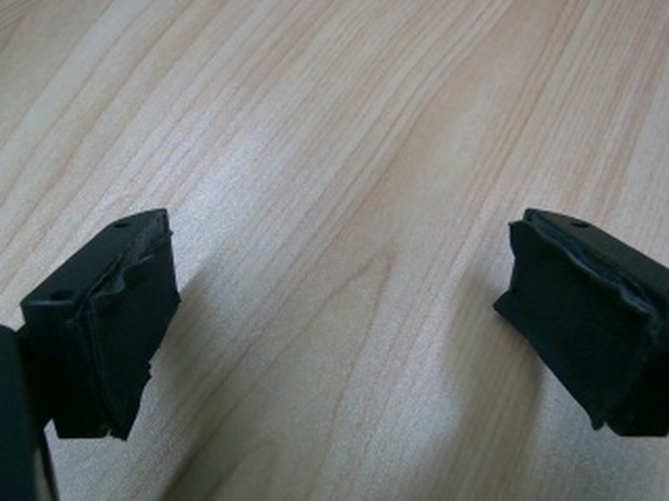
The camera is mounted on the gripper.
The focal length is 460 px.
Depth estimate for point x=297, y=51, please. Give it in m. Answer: 0.134 meters
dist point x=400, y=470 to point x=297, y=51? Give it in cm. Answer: 11.4 centimeters
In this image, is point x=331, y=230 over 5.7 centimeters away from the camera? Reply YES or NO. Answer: YES
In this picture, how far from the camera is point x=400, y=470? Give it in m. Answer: 0.089 meters
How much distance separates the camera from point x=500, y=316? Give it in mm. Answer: 103 millimeters
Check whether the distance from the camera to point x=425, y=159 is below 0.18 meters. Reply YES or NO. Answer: YES
